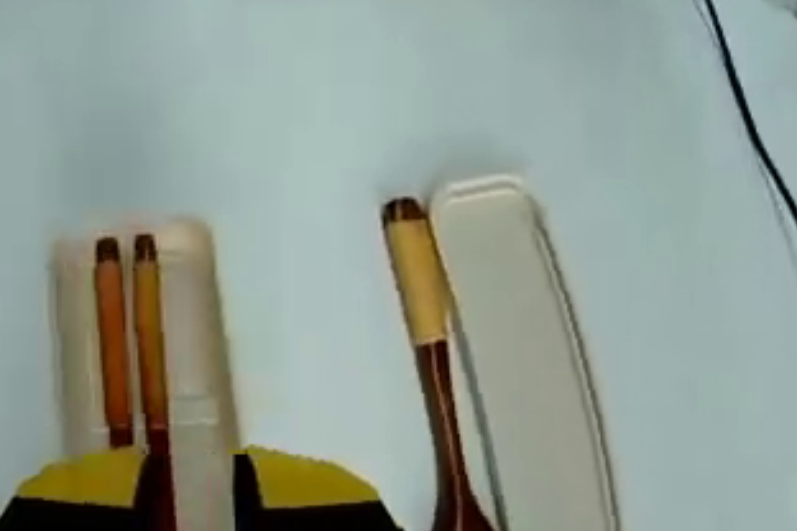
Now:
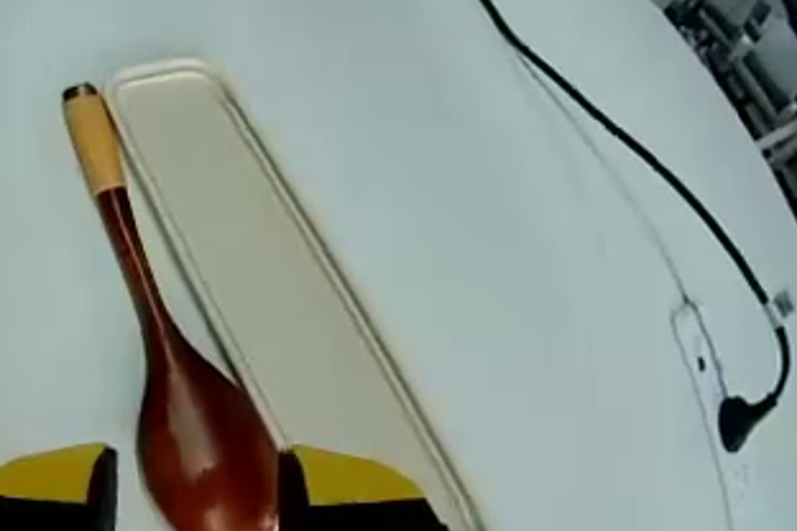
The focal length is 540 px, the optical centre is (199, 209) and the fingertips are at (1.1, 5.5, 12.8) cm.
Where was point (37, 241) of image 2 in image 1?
[354, 389]
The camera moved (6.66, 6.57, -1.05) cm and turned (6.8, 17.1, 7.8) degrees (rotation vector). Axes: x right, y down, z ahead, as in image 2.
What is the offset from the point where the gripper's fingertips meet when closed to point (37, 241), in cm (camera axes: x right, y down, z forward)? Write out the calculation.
In image 1: (354, 389)
Lens distortion: large, but it mostly cancels out here
With the camera's turn undone = (354, 389) rotated by (-6.8, -17.1, -7.8) degrees = (219, 441)
Shift in y = 441 - 241 = 200 px
Pixels from centre = 441 - 209 = 232 px
Depth = (focal length * move down - pixels from centre * move ahead) / shift = (540 * 6.57 - 232 * (-1.05)) / 200 = (3547.8 - (-243.6)) / 200 = 3791.4 / 200 = 19.0 cm
Right of the camera ~ -5.9 cm
Down from the camera ~ 1.2 cm
Offset = (right, down, depth) - fingertips = (-5.9, 1.2, 19.0) - (1.1, 5.5, 12.8) = (-7.0, -4.3, 6.2) cm
Between the fingers? no
